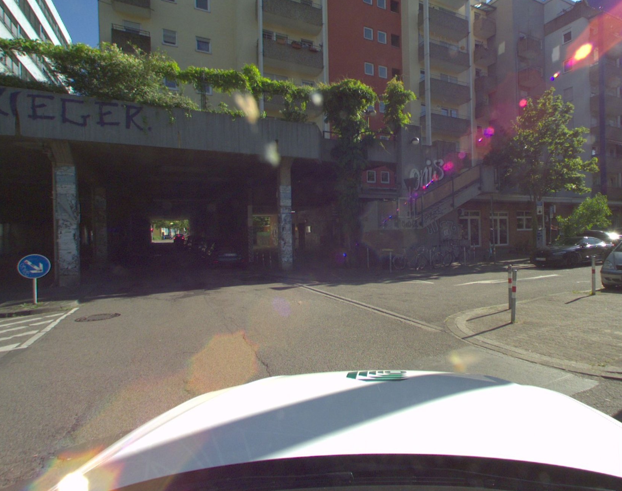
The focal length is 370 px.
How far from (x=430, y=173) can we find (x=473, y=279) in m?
7.31

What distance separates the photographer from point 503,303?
779 centimetres

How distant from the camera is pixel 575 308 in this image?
640 centimetres

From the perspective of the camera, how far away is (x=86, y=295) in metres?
12.5

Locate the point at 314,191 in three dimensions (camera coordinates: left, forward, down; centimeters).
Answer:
(-48, 2516, -363)

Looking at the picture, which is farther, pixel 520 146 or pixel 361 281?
pixel 520 146

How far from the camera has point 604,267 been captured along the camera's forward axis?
8573mm

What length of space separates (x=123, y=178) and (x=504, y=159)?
71.5 ft

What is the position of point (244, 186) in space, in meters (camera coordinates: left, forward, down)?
(4.00, 24.22, -3.76)

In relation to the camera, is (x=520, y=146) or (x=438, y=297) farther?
(x=520, y=146)

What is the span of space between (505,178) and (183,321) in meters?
19.0

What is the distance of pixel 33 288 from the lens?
15.9m

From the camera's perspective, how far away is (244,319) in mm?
7856

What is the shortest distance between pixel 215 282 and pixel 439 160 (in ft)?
39.0

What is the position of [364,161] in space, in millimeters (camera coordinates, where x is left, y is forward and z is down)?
(-2574, 16712, -3878)

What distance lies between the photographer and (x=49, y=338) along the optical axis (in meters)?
7.30

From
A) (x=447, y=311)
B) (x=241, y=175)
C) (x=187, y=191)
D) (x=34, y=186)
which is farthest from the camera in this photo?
(x=187, y=191)

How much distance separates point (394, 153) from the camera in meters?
17.1

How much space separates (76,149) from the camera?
46.9 ft

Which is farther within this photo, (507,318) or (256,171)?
(256,171)

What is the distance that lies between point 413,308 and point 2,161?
17337 mm

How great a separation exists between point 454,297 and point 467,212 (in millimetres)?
17954

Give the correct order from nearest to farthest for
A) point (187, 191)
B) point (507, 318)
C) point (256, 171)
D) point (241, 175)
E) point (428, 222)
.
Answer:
point (507, 318) < point (428, 222) < point (256, 171) < point (241, 175) < point (187, 191)
